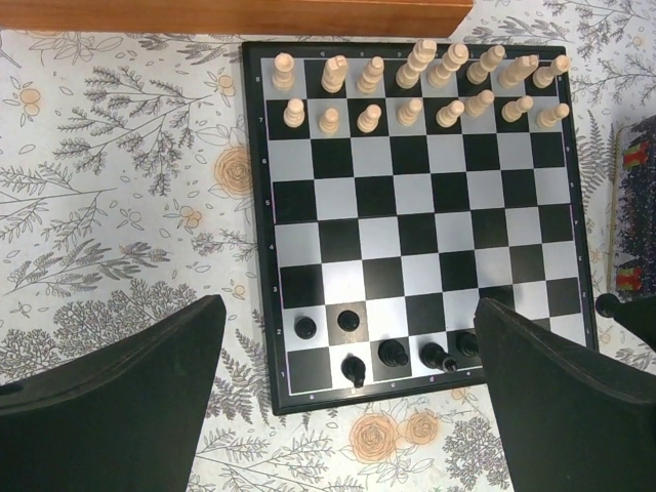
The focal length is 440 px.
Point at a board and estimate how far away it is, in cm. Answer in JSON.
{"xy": [420, 219], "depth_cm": 35.3}
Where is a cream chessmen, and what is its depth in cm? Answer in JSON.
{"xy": [546, 72], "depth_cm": 37.1}
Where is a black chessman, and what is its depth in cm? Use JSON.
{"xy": [436, 358], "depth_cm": 33.5}
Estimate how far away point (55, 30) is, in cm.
32.1
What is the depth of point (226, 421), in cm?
33.1
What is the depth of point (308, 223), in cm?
33.6
